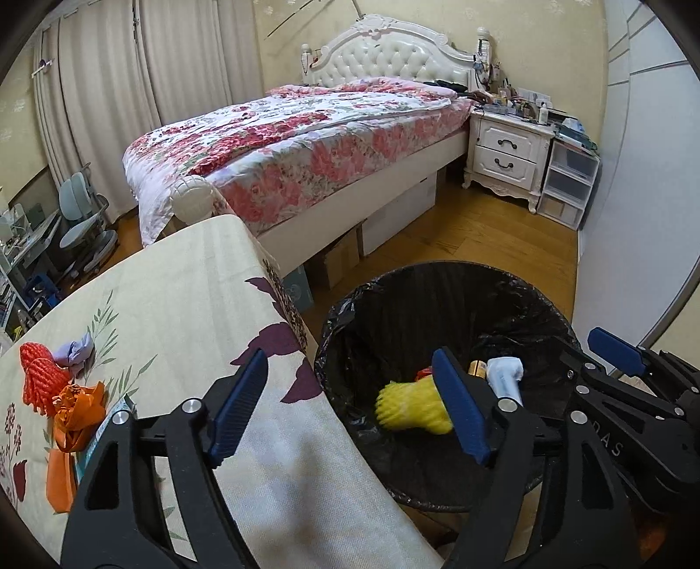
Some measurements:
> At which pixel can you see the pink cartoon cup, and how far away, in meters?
pink cartoon cup not found
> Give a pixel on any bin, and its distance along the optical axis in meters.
[446, 280], 0.32 meters
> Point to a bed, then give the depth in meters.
[306, 144], 0.65 meters
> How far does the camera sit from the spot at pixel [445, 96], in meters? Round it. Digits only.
1.20
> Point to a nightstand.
[508, 153]
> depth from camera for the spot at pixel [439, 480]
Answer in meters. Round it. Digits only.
0.17
